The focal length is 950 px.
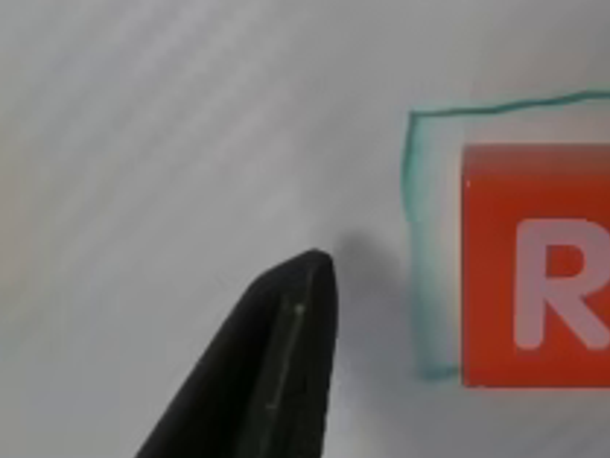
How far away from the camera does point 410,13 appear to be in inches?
4.76

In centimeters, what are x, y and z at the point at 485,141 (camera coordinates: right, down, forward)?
(2.4, -1.2, 12.4)

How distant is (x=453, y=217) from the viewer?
0.422ft

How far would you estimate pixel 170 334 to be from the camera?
141 mm

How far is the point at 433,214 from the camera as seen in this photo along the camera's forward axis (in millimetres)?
129

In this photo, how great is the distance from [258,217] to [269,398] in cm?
3.9

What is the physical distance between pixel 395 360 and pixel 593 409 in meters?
0.03

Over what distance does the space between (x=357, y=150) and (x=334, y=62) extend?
12 mm

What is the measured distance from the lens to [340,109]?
4.98 inches

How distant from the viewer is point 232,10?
125 millimetres

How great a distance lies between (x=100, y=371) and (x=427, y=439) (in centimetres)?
4.9

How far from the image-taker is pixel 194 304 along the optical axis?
13.9 centimetres

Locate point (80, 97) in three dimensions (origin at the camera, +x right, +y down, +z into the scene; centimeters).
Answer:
(-2.8, -1.7, 13.2)

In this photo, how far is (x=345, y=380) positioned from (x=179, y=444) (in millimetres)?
47

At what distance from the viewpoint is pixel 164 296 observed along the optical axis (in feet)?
0.46

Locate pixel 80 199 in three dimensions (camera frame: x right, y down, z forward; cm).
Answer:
(-3.0, -0.4, 13.7)

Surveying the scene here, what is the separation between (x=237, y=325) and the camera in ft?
0.36
